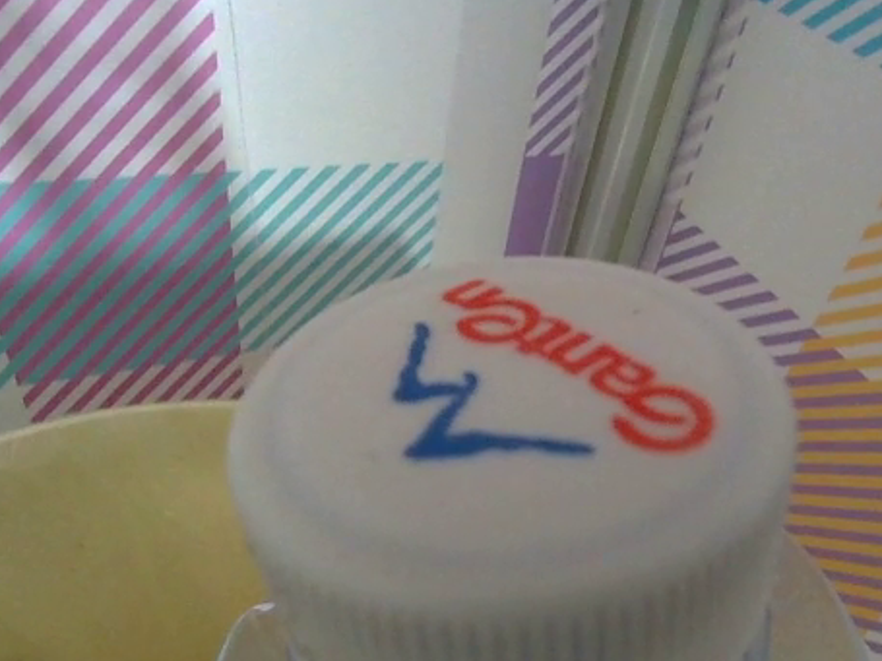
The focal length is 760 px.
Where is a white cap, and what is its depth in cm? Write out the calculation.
Pixel: (510, 468)
Endpoints: (267, 576), (782, 510)
Apparent size = √((782 − 267)² + (576 − 510)²) = 519 px
True size ≈ 4.2 cm
Depth = focal length × true size ÷ apparent size = 760 × 4.2 ÷ 519 = 6.2 cm
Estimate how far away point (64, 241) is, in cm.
27.3
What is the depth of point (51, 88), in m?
0.238
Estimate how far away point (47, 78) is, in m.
0.236
